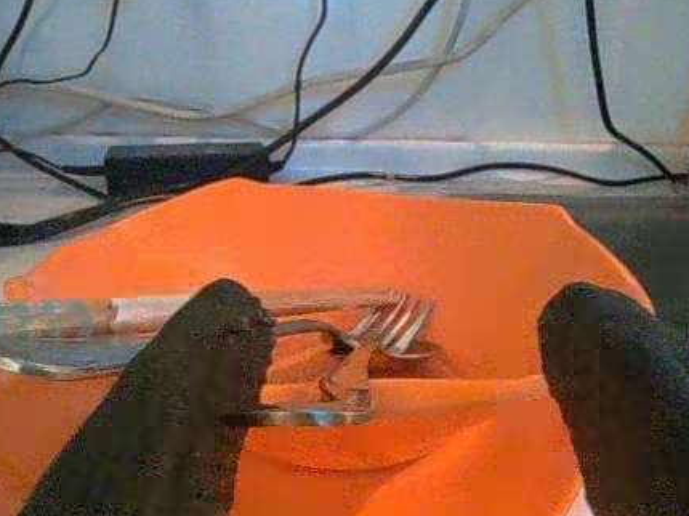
measured depth of the fork at pixel (367, 345) = 24 cm.
deeper object, the point at (84, 0) vs the point at (401, 327) = The point at (84, 0).
the point at (675, 76) camera distance = 59 cm.
viewer distance to the point at (77, 56) = 53 cm.
the point at (253, 250) range from camera = 28 cm.
